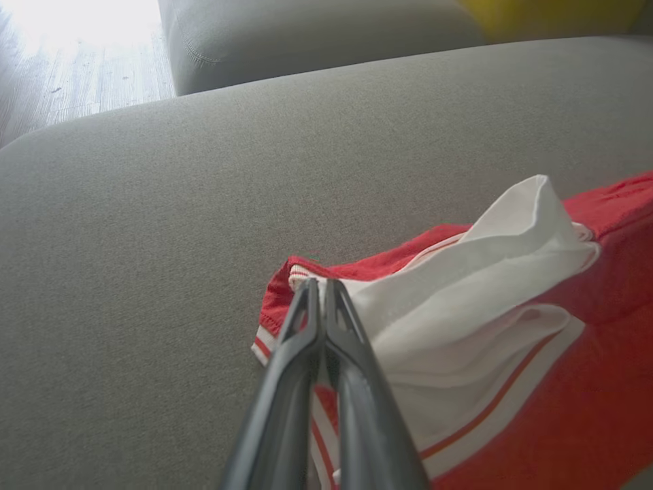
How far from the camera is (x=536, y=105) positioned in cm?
32.5

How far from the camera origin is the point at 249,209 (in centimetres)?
24.4

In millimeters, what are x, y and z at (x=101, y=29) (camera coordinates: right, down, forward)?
(-996, -952, 1365)

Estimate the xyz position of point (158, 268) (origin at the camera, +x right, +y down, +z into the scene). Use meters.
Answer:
(-0.111, 0.015, 0.216)

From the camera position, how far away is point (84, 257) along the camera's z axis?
22.4cm

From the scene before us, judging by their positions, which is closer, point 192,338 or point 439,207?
point 192,338

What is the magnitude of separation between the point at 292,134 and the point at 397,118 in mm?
100

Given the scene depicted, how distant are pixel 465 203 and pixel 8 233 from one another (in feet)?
1.157

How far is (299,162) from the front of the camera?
272 mm

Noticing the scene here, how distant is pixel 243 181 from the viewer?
0.261 meters

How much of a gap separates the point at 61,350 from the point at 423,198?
0.255 meters

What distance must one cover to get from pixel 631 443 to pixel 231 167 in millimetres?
307

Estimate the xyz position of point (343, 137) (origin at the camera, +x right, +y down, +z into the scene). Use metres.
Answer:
(0.015, -0.096, 0.293)

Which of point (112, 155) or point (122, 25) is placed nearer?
point (112, 155)

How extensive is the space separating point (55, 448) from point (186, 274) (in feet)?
0.359

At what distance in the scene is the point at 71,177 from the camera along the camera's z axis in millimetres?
277

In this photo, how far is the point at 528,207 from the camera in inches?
5.46

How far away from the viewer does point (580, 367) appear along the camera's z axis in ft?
0.581

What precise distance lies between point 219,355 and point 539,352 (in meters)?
0.173

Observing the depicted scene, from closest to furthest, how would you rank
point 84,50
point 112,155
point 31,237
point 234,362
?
1. point 234,362
2. point 31,237
3. point 112,155
4. point 84,50

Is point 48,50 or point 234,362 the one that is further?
point 48,50

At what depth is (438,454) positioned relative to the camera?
0.157 metres

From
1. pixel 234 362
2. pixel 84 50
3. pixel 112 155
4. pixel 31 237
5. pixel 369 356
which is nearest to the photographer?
pixel 369 356
